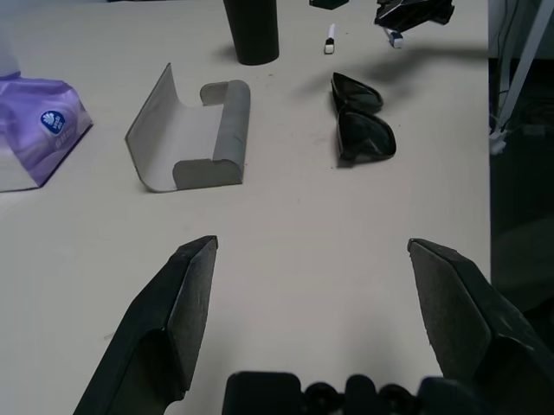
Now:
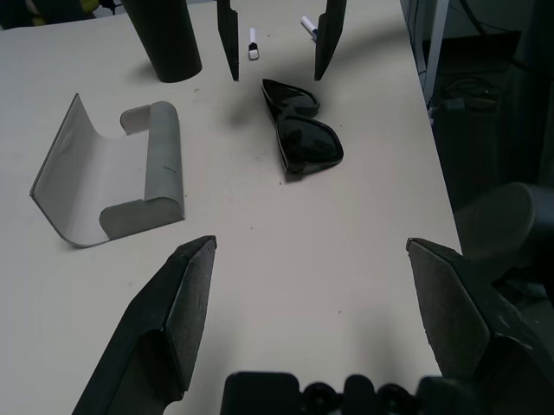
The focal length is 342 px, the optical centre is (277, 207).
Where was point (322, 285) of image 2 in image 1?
[352, 258]
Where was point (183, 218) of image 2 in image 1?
[241, 182]
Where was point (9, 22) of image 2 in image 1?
out of view
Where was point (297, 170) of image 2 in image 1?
[350, 157]
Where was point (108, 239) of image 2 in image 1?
[176, 188]
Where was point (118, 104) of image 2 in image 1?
[201, 77]
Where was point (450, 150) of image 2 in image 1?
[517, 178]
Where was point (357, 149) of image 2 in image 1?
[410, 149]
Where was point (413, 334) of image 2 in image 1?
hidden
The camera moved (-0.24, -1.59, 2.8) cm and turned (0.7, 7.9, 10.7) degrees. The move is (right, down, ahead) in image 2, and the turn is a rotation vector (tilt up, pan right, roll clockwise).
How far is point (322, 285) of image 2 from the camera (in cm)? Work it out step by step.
Same point in image 1: (352, 258)
Lens distortion: small
Corrected for the turn = (352, 258) rotated by (-0.7, -7.9, -10.7) degrees = (312, 251)
Shift in y = 251 - 285 = -34 px
Pixels from centre = 251 - 207 = 44 px
Depth = (focal length · move down - pixels from centre · move ahead) / shift = (342 · (-1.59) - 44 · 2.8) / (-34) = (-543.78 - 123.2) / (-34) = -666.98 / (-34) = 19.6 cm
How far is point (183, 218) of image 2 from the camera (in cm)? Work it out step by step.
Same point in image 1: (241, 182)
Lens distortion: small
Corrected for the turn = (241, 182) rotated by (-0.7, -7.9, -10.7) degrees = (189, 197)
Shift in y = 197 - 218 = -21 px
Pixels from centre = 197 - 207 = -10 px
Depth = (focal length · move down - pixels from centre · move ahead) / shift = (342 · (-1.59) - (-10) · 2.8) / (-21) = (-543.78 - (-28)) / (-21) = -515.78 / (-21) = 24.6 cm
